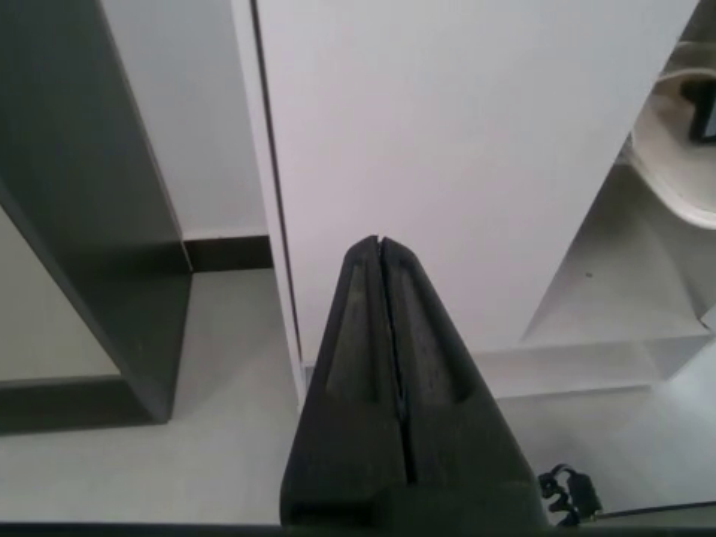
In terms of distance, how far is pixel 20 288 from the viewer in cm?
35.1

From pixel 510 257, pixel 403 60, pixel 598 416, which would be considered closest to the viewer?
pixel 403 60

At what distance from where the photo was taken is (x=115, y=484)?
51.2 centimetres

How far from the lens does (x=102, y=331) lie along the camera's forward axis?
403 millimetres

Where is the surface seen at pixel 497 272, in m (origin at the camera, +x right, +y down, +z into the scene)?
(0.114, 0.003, 0.403)

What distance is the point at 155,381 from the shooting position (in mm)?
518

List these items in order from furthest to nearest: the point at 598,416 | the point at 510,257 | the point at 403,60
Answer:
the point at 598,416 → the point at 510,257 → the point at 403,60

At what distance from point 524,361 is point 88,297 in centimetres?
46.4

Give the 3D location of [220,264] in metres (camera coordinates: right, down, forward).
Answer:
(-0.197, -0.005, 0.691)

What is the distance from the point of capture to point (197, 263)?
68.7 centimetres

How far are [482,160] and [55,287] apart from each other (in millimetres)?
318

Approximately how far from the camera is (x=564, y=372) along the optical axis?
0.58 m

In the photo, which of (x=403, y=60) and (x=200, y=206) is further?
(x=200, y=206)

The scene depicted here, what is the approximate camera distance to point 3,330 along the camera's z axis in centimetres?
38.7

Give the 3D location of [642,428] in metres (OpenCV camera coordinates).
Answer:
(0.328, 0.186, 0.569)

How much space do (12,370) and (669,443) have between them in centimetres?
68.9

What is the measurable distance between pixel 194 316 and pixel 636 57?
561 mm

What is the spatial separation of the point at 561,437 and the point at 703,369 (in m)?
0.22

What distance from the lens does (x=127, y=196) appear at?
476mm

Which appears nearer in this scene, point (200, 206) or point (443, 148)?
point (443, 148)

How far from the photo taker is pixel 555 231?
1.229ft

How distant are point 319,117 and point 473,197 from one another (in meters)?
0.12

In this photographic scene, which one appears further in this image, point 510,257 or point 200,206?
point 200,206
